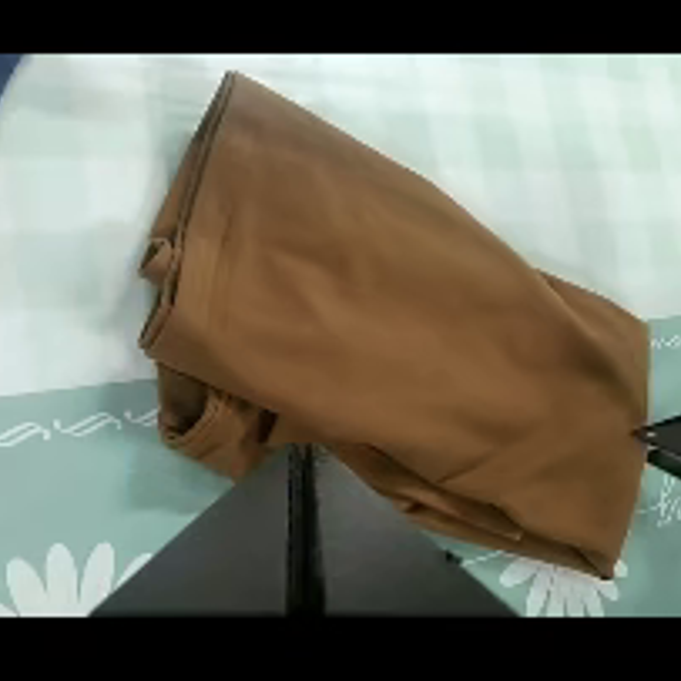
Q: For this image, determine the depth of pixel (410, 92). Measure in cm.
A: 53.1 cm
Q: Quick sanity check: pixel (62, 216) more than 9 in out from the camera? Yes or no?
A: yes
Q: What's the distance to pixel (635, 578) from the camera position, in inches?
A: 21.7 in
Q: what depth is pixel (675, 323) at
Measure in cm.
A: 62.6 cm
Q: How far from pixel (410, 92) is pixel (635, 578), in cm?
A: 35.9 cm
